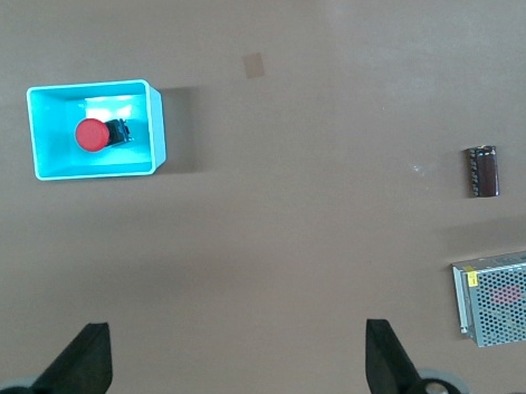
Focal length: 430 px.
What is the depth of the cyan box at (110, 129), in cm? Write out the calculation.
Real size ≈ 15.3 cm
Opposite edges: (32, 135), (164, 126)
Size in the image = √((164 − 32)² + (135 − 126)²) = 132 px
Distance = focal length × real size ÷ size in the image = 430 × 15.3 ÷ 132 = 49.8 cm
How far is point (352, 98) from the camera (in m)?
0.548
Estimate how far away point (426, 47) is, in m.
0.538
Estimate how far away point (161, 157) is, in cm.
53.7
